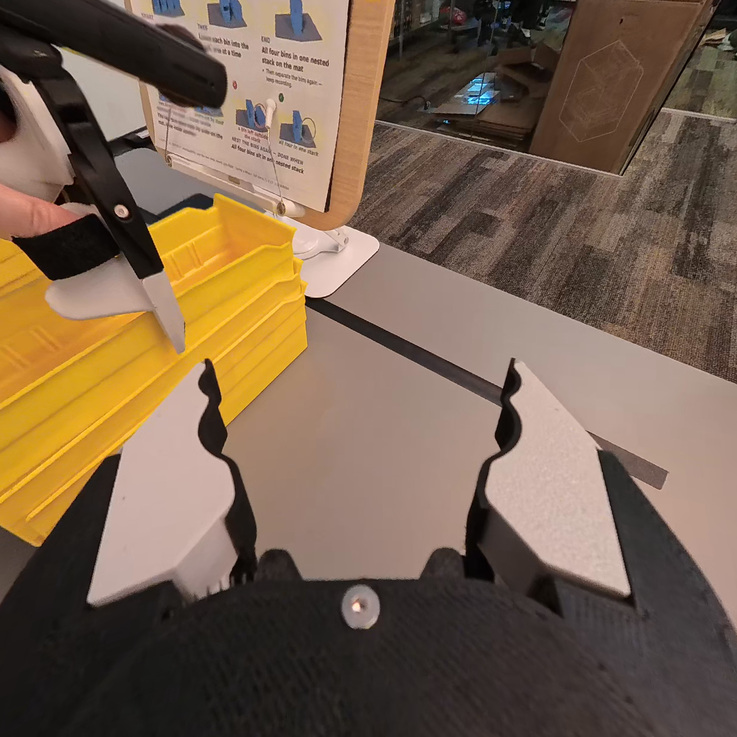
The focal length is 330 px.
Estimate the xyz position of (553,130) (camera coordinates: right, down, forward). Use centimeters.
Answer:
(114.2, -148.0, 211.6)

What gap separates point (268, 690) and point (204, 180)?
1.600 feet

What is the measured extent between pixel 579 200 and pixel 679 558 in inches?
95.27

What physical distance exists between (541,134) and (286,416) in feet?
8.709

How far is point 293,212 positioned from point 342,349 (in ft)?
0.536

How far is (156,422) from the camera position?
9.1 centimetres

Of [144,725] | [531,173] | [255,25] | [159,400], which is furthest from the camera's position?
[531,173]

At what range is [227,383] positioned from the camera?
0.320 meters

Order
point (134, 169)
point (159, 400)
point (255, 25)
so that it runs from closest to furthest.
point (159, 400) → point (255, 25) → point (134, 169)

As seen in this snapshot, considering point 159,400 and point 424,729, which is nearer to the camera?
point 424,729

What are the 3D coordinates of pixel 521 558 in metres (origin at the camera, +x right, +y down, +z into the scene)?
(0.029, 0.036, 0.062)

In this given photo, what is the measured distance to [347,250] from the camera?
0.531 meters

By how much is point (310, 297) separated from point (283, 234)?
173 millimetres

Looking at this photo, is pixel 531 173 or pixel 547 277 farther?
pixel 531 173

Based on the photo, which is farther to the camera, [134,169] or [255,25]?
[134,169]

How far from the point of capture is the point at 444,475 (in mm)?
327

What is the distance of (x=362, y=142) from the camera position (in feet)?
0.980

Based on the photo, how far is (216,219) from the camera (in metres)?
0.330

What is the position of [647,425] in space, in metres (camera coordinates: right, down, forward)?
(0.297, 0.062, 0.356)

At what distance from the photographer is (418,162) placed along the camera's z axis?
227.0cm

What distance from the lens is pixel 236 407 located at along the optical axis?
353 millimetres

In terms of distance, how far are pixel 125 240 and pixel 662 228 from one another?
94.52 inches

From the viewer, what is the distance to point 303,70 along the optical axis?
0.296 metres
